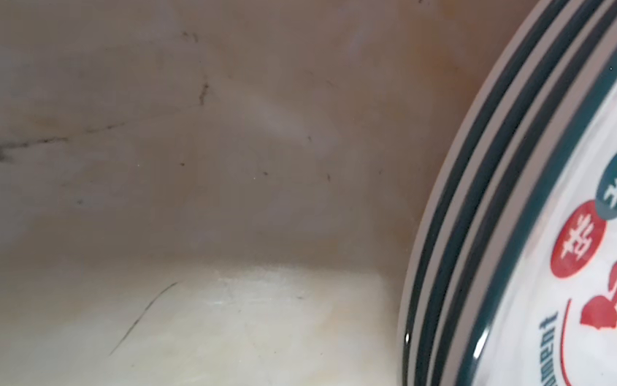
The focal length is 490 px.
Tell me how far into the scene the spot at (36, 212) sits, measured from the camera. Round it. 4 in
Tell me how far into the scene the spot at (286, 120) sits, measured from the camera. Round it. 4 in
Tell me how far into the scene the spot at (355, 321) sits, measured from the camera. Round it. 5 in
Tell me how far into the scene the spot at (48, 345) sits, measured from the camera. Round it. 4 in
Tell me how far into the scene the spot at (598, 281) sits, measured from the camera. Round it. 5 in
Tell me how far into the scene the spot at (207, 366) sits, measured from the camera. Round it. 5 in
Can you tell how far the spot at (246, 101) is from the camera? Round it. 4 in
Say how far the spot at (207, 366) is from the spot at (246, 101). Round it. 2 in
